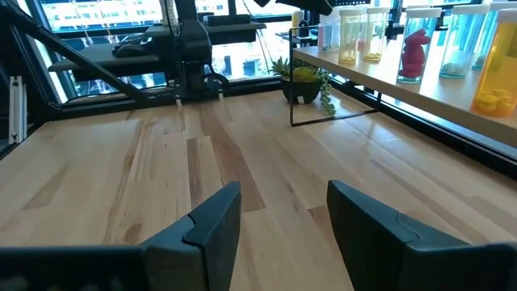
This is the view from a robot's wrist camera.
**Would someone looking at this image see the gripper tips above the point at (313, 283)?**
Yes

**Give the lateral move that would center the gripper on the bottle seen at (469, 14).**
Right by 16.7 centimeters

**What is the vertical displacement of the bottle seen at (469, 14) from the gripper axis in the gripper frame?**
Up by 8.3 centimeters

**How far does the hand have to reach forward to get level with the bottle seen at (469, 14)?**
Approx. 15.5 centimeters

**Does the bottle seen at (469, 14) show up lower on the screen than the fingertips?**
No

